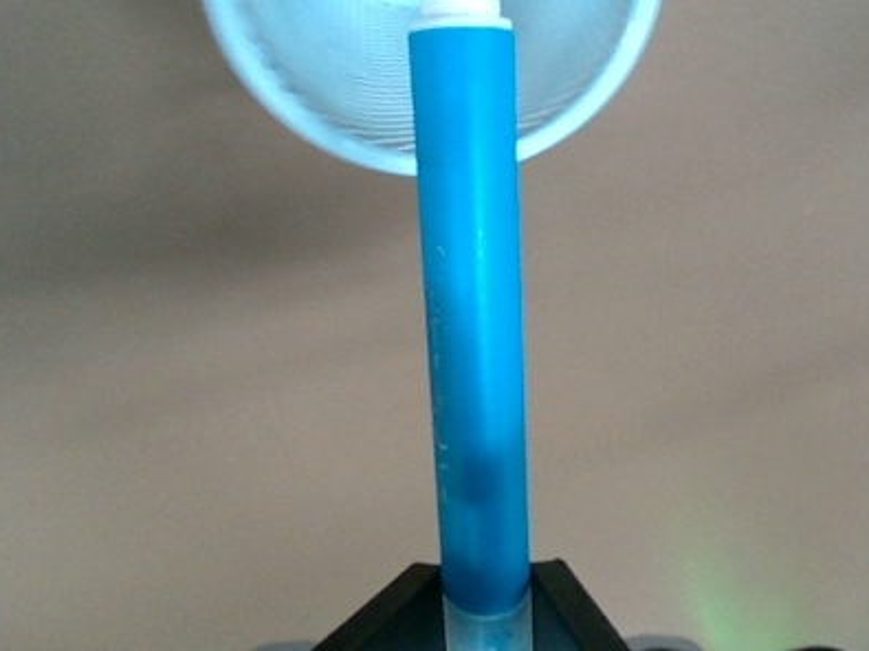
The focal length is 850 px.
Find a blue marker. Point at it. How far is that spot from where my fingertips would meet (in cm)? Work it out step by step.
Where the fingertips would meet: at (488, 595), depth ≈ 16.4 cm
Blue marker: at (463, 38), depth ≈ 11.9 cm
Forward = object depth - fingertip depth = 11.9 - 16.4 = -4.5 cm
Right of the fingertips ≈ 0.0 cm
Down from the fingertips ≈ -9.4 cm
Distance = √(forward² + right² + down²) = √((-4.5)² + 0.0² + (-9.4)²) = 10.4 cm
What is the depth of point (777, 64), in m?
0.304
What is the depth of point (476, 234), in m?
0.125
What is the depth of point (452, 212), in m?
0.124
